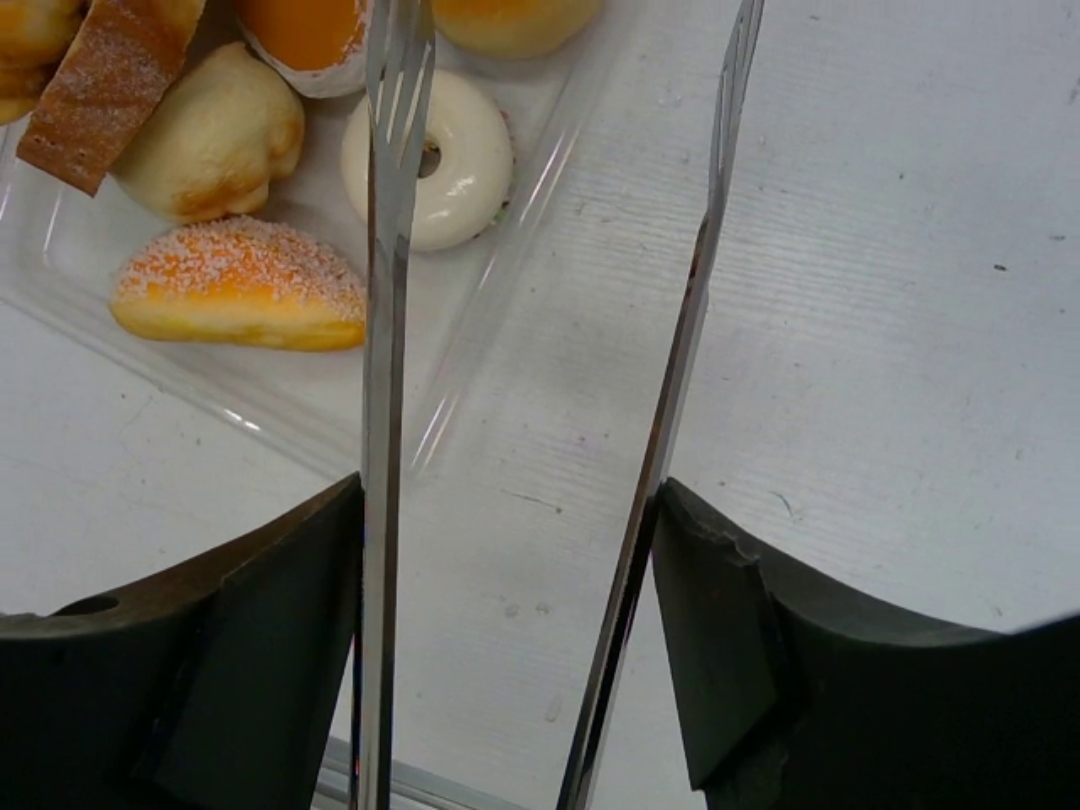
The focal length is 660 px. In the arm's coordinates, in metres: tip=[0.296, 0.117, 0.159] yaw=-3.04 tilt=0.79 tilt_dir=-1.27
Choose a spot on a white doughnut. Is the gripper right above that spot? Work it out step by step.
White doughnut: at (463, 194)
Going straight down, the gripper lands at: (593, 415)
Error right in the image ≈ -0.046 m
Error up in the image ≈ 0.088 m
Image right, in the arm's axes = (cos(yaw), sin(yaw)) = (cos(-3.04), sin(-3.04)) = (-0.995, -0.101)
Image up, in the arm's axes = (-sin(yaw), cos(yaw)) = (0.101, -0.995)
Move = error right × image right + error up × image up = -0.046 × (-0.995, -0.101) + 0.088 × (0.101, -0.995) = (0.055, -0.083) m
Goal = tip + move = (0.296, 0.117) + (0.055, -0.083) = (0.351, 0.034) m
Distance to move = √(0.055² + (-0.083)²) = 0.100 m
Lined up (within 0.02 m)? 0.100 ≥ 0.02, so no
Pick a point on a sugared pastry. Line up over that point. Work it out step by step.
Sugared pastry: at (238, 279)
Going straight down, the gripper lands at: (593, 415)
Error right in the image ≈ -0.128 m
Error up in the image ≈ 0.055 m
Image right, in the arm's axes = (cos(yaw), sin(yaw)) = (cos(-3.04), sin(-3.04)) = (-0.995, -0.101)
Image up, in the arm's axes = (-sin(yaw), cos(yaw)) = (0.101, -0.995)
Move = error right × image right + error up × image up = -0.128 × (-0.995, -0.101) + 0.055 × (0.101, -0.995) = (0.133, -0.042) m
Goal = tip + move = (0.296, 0.117) + (0.133, -0.042) = (0.429, 0.075) m
Distance to move = √(0.133² + (-0.042)²) = 0.139 m
Lined up before the move (within 0.02 m)? 0.139 ≥ 0.02, so no
